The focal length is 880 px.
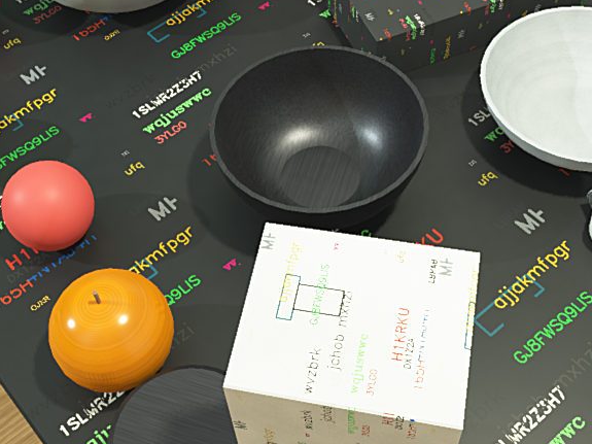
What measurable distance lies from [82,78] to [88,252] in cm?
15.5

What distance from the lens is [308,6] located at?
2.240 feet

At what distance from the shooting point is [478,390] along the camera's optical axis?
500 mm

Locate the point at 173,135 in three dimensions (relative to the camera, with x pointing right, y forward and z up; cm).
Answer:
(-8.6, 61.5, 6.0)

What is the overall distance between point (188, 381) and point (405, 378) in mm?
199

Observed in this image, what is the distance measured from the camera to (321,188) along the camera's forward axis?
1.899 ft

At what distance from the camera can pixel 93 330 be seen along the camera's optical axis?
462 mm

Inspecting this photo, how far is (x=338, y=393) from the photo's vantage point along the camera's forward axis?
297 millimetres

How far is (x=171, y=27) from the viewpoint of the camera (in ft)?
2.221

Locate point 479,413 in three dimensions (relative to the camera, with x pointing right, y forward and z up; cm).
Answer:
(10.1, 49.2, -10.5)

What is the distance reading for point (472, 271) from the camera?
32.2cm

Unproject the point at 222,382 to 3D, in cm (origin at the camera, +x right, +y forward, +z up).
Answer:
(-3.9, 47.1, -8.6)

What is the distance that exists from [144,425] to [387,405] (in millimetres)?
202

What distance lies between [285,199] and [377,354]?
0.913 feet

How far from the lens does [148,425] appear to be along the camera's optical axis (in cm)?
45.8

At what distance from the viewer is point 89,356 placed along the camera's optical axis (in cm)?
46.2
